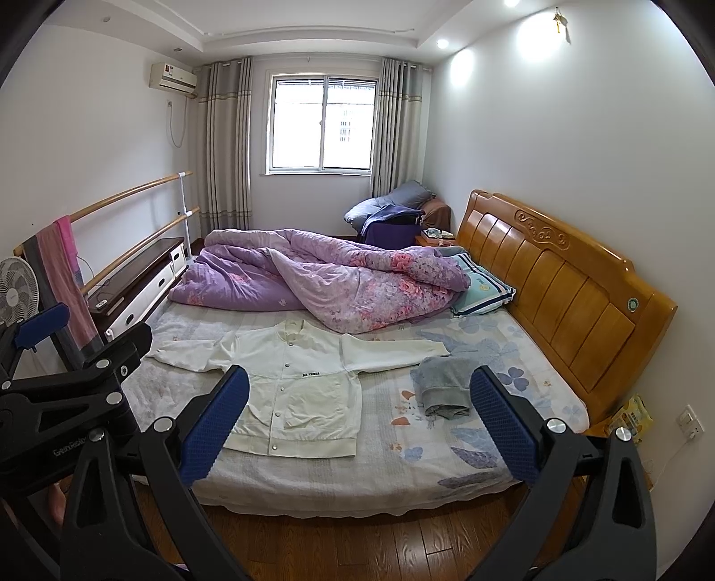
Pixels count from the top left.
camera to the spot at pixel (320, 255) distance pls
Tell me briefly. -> About 169cm.
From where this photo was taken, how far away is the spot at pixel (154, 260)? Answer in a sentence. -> That's 196cm.
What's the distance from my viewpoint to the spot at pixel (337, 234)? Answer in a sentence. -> I'd estimate 359cm.
